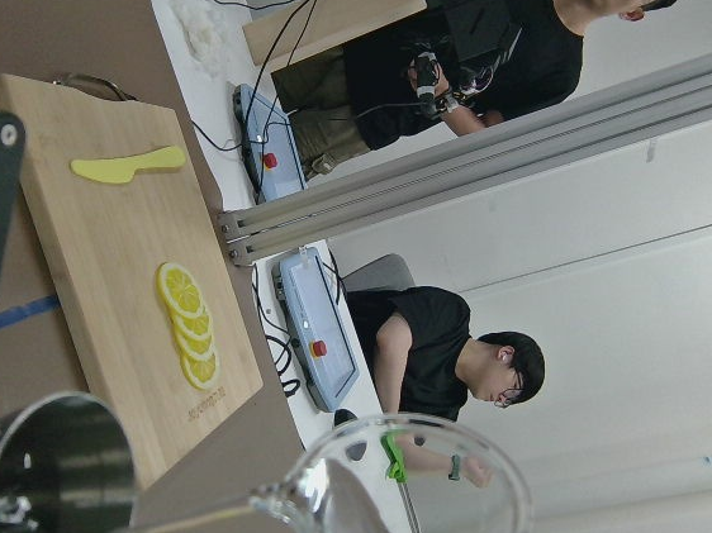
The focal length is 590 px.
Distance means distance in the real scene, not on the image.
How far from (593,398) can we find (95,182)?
8.262ft

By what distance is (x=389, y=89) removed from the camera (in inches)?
60.67

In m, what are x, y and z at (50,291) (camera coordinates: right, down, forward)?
(-0.227, 0.019, 0.431)

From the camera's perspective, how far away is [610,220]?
7.949 feet

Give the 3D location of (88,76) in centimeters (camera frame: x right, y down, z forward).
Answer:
(-25.0, -17.7, 53.9)

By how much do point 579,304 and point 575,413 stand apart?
49.2cm

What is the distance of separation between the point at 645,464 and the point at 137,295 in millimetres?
2650

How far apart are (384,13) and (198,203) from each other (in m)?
0.80

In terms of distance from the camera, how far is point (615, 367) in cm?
253.3

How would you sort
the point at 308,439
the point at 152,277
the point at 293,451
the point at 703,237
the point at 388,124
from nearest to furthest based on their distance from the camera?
the point at 152,277, the point at 293,451, the point at 308,439, the point at 388,124, the point at 703,237

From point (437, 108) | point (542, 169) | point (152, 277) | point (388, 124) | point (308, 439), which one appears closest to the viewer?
point (152, 277)

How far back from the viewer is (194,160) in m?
0.68

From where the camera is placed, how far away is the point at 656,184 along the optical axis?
93.00 inches

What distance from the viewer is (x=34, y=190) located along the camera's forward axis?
428mm

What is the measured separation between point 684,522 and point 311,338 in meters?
1.90

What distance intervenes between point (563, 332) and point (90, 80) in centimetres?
235.5

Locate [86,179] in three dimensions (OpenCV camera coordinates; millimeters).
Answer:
(-221, -72, 476)

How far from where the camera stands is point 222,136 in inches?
40.70

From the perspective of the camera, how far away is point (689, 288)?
7.907 feet

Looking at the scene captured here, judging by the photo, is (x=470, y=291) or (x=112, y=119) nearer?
(x=112, y=119)

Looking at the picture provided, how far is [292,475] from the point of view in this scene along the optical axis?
158mm

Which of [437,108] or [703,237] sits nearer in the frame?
[437,108]
